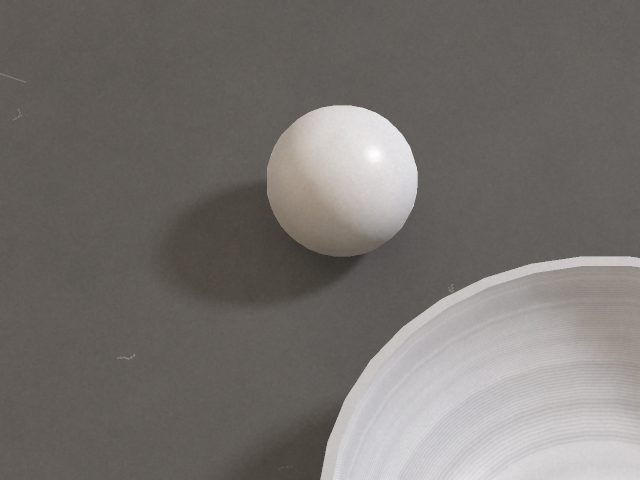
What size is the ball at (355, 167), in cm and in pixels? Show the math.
Physical size ~ 4.2 cm
Endpoints: (289, 234), (395, 127)
Apparent size = sqrt((395 - 289)**2 + (234 - 127)**2) = 151 px
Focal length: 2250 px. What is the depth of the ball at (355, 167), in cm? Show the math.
Depth = focal length * physical size / apparent size = 2250 * 4.2 / 151 = 62.6 cm
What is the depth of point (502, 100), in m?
0.674
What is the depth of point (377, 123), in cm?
61.8
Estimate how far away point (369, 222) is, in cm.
61.3
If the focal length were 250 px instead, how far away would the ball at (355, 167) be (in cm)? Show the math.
Depth = focal length * physical size / apparent size = 250 * 4.2 / 151 = 7.0 cm
